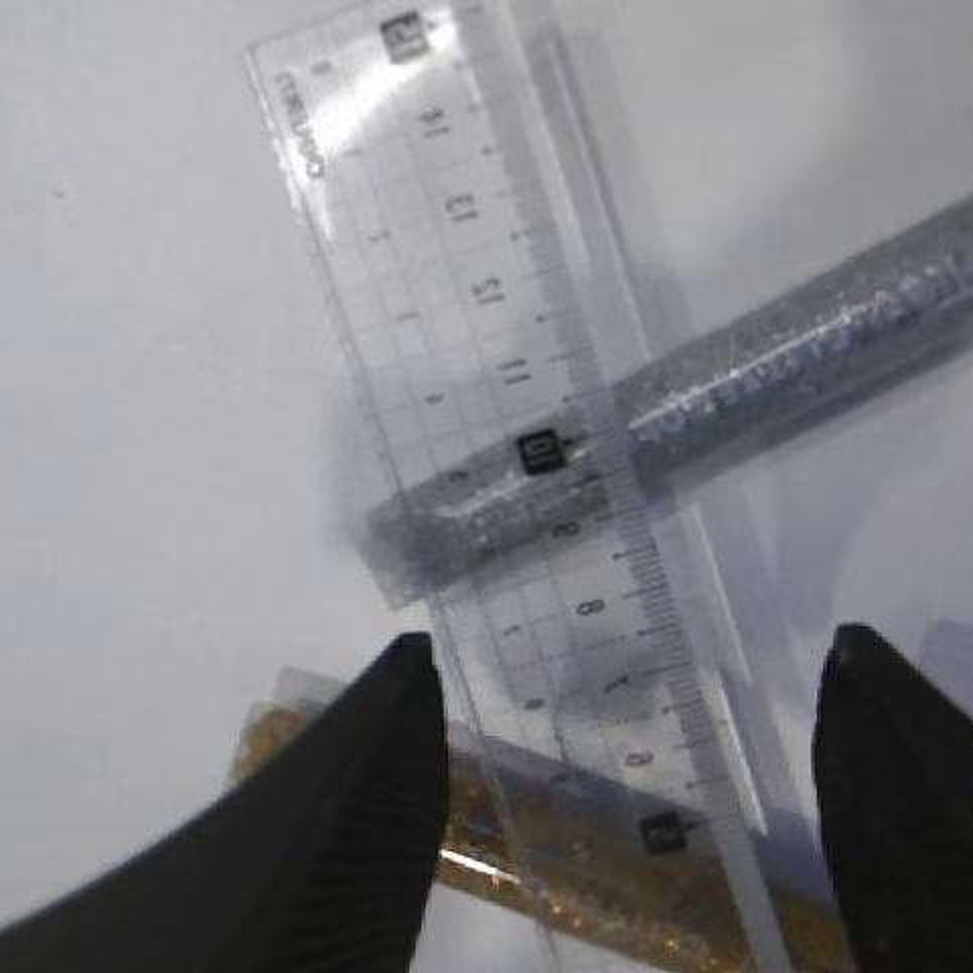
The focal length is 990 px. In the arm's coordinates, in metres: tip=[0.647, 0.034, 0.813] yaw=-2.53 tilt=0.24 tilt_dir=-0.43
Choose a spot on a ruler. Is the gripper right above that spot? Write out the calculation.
Ruler: pixel (424, 130)
Spot straight below the gripper: (635, 619)
Gap right in the image ≈ -0.026 m
Gap up in the image ≈ 0.064 m
Image right, in the arm's axes = (cos(yaw), sin(yaw)) = (cos(-2.53), sin(-2.53)) = (-0.819, -0.574)
Image up, in the arm's axes = (-sin(yaw), cos(yaw)) = (0.574, -0.819)
Move = gap right × image right + gap up × image up = -0.026 × (-0.819, -0.574) + 0.064 × (0.574, -0.819) = (0.058, -0.037) m
New position = tip + move = (0.647, 0.034) + (0.058, -0.037) = (0.705, -0.003) m
Distance to move = √(0.058² + (-0.037)²) = 0.069 m
Lined up (within 0.02 m)? 0.069 ≥ 0.02, so no
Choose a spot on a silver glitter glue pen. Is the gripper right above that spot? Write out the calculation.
Silver glitter glue pen: pixel (907, 298)
Spot straight below the gripper: (635, 619)
Gap right in the image ≈ 0.032 m
Gap up in the image ≈ 0.044 m
Image right, in the arm's axes = (cos(yaw), sin(yaw)) = (cos(-2.53), sin(-2.53)) = (-0.819, -0.574)
Image up, in the arm's axes = (-sin(yaw), cos(yaw)) = (0.574, -0.819)
Move = gap right × image right + gap up × image up = 0.032 × (-0.819, -0.574) + 0.044 × (0.574, -0.819) = (-0.001, -0.054) m
New position = tip + move = (0.647, 0.034) + (-0.001, -0.054) = (0.646, -0.020) m
Distance to move = √((-0.001)² + (-0.054)²) = 0.054 m
Lined up (within 0.02 m)? 0.054 ≥ 0.02, so no
